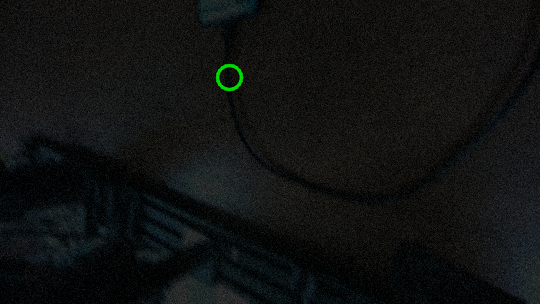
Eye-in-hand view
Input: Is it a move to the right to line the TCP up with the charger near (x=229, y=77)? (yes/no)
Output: no
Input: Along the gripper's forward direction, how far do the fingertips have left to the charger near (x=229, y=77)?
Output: approximately 21.3 cm
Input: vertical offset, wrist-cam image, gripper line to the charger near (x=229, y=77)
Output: 2.3 cm up
